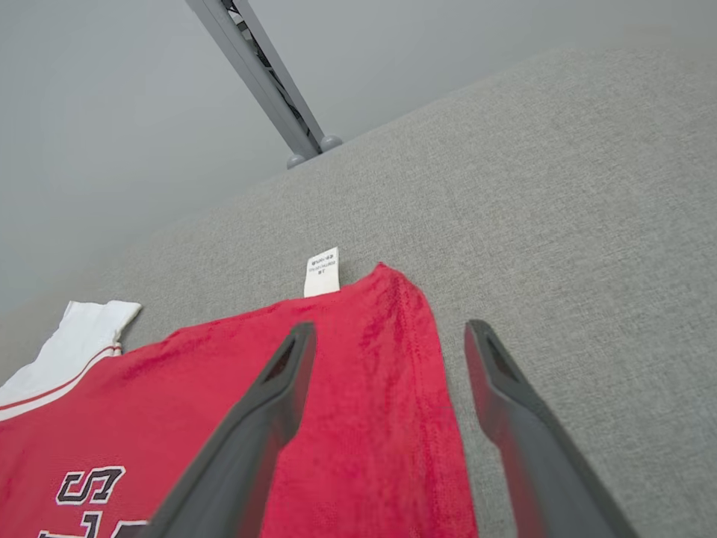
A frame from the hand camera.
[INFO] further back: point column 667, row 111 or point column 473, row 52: point column 473, row 52
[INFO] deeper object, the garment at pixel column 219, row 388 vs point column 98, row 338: point column 98, row 338
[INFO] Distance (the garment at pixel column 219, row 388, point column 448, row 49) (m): 0.59
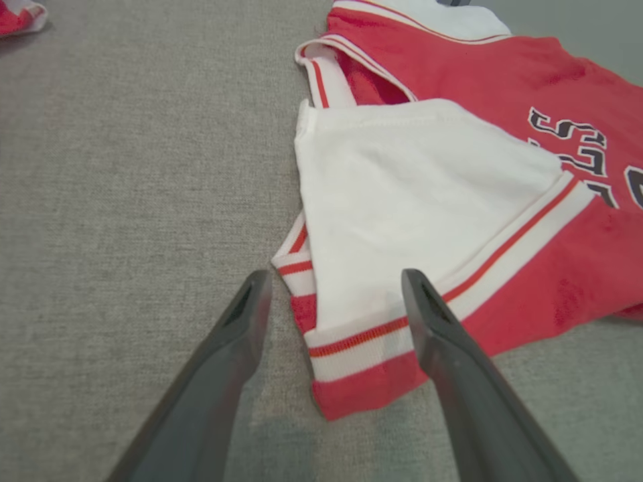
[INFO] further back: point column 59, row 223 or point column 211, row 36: point column 211, row 36
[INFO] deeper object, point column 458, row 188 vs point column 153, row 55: point column 153, row 55
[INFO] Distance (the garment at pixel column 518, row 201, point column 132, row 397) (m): 0.18
